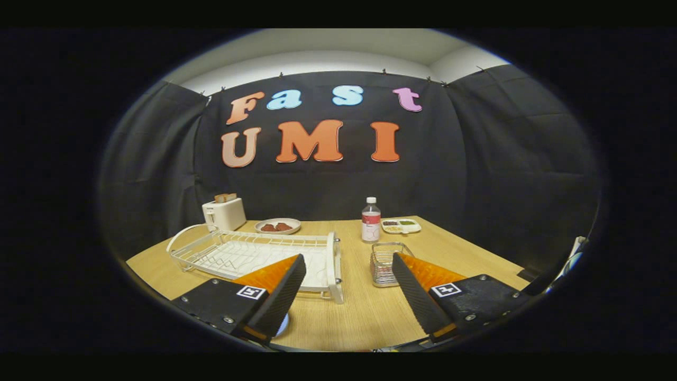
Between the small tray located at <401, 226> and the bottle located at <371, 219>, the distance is 215 mm.
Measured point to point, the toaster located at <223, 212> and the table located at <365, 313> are 629 mm apart.
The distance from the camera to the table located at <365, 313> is 235 mm.
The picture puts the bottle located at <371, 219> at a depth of 518 mm.
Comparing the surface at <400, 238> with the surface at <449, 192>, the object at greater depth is the surface at <449, 192>.
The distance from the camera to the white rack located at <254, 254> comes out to 438 mm.
